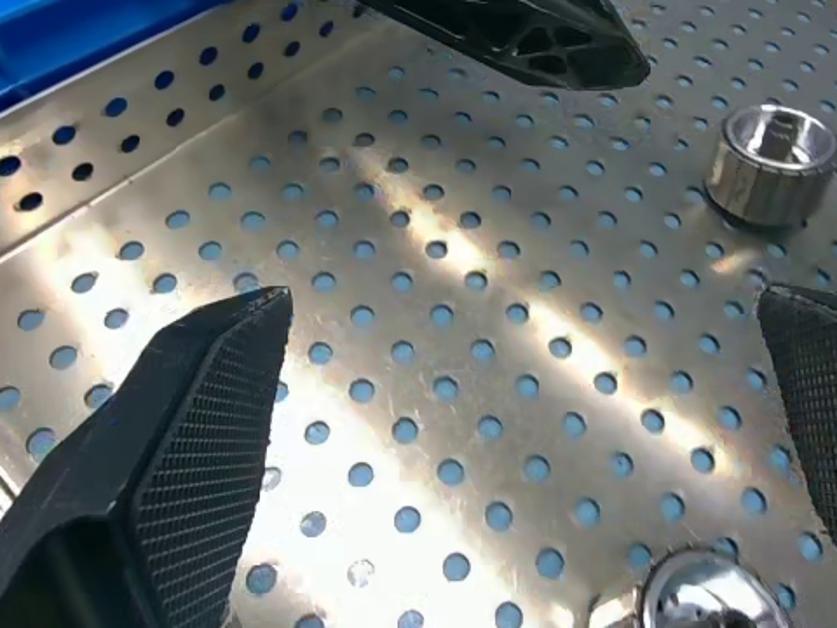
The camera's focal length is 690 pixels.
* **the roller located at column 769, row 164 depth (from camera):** 8.2in
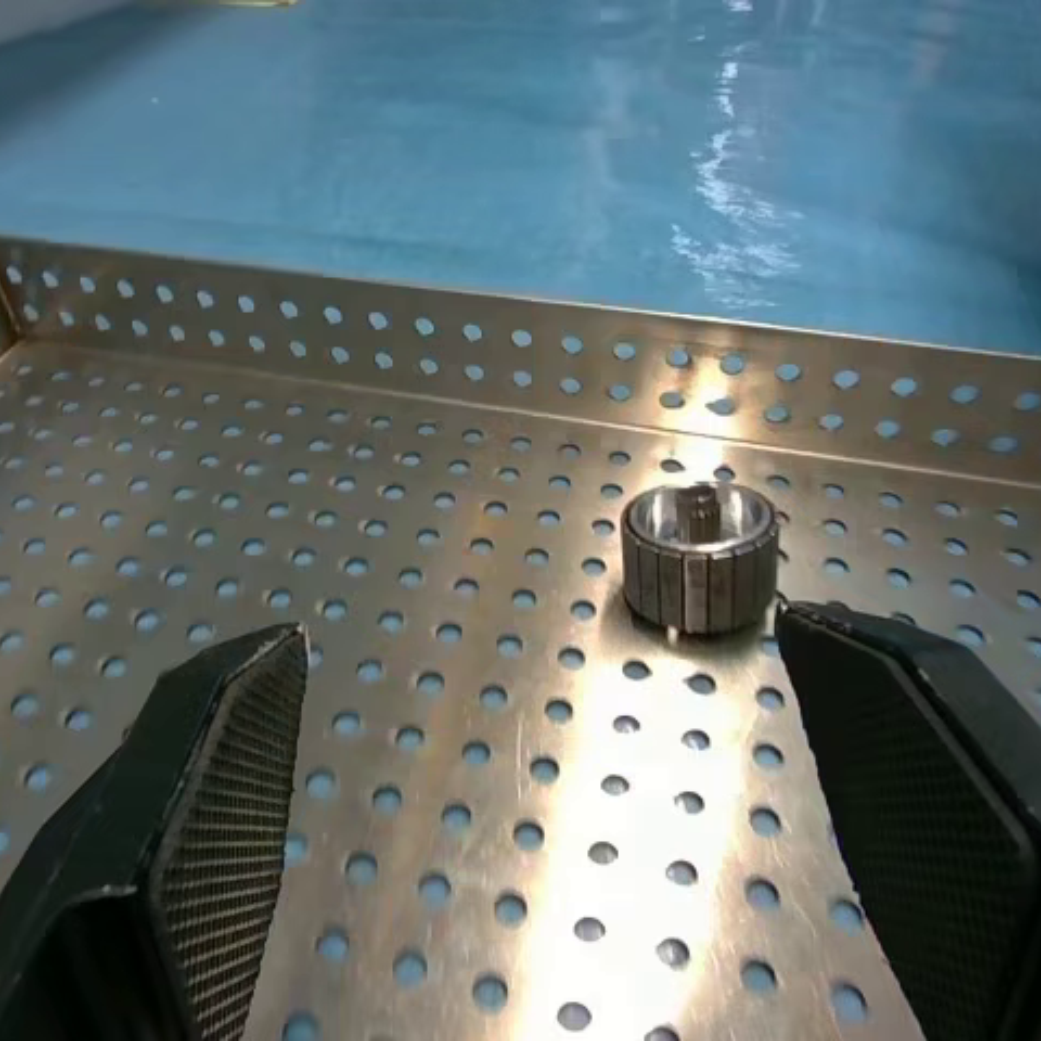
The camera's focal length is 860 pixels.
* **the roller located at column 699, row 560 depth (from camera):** 7.9in
